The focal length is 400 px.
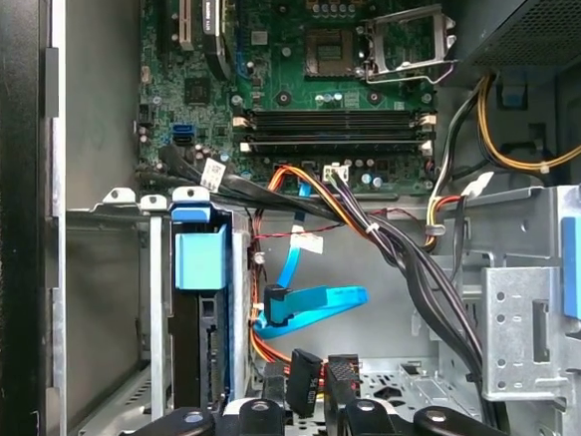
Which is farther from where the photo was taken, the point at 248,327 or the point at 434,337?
the point at 434,337

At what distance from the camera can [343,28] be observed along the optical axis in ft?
1.084

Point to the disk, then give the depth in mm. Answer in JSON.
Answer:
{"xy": [199, 333], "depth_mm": 187}

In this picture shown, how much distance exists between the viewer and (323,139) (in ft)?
1.050

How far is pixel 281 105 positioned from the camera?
329 mm

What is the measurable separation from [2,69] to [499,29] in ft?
0.893

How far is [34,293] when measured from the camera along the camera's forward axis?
0.542 feet

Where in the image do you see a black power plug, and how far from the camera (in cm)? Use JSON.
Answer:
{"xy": [303, 376], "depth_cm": 16.3}

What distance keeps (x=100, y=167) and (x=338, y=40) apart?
212mm

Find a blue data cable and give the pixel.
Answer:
(313, 302)

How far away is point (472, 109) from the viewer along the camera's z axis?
0.334 meters

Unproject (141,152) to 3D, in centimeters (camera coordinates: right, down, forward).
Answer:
(-12.3, -5.4, 32.3)

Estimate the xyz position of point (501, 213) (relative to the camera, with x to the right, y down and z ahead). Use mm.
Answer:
(121, -3, 229)

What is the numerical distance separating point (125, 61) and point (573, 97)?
0.354 metres

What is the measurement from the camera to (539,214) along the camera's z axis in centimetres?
19.6

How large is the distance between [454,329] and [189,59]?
283 mm

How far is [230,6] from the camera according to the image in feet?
0.901

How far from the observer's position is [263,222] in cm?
27.9

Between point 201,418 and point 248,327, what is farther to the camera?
point 248,327

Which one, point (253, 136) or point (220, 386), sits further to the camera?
point (253, 136)
